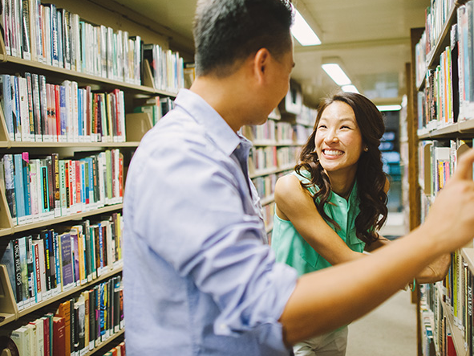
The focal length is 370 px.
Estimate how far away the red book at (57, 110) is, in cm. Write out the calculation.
Opposite edges: (57, 85), (58, 142)
Physical size ~ 30.2 cm
Size in the image = sqrt((58 - 57)**2 + (142 - 85)**2) = 57 px
Depth = focal length * physical size / size in the image = 370 * 30.2 / 57 = 196.0 cm
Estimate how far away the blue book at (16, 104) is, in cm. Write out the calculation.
Opposite edges: (13, 75), (18, 140)
Physical size ~ 30.4 cm
Size in the image = sqrt((18 - 13)**2 + (140 - 75)**2) = 65 px
Depth = focal length * physical size / size in the image = 370 * 30.4 / 65 = 173.0 cm
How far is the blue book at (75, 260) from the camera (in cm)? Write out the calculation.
Opposite edges: (73, 229), (78, 285)
Physical size ~ 30.9 cm
Size in the image = sqrt((78 - 73)**2 + (285 - 229)**2) = 56 px
Depth = focal length * physical size / size in the image = 370 * 30.9 / 56 = 204.2 cm
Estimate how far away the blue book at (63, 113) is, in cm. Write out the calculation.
Opposite edges: (63, 85), (64, 141)
Physical size ~ 30.2 cm
Size in the image = sqrt((64 - 63)**2 + (141 - 85)**2) = 56 px
Depth = focal length * physical size / size in the image = 370 * 30.2 / 56 = 199.5 cm
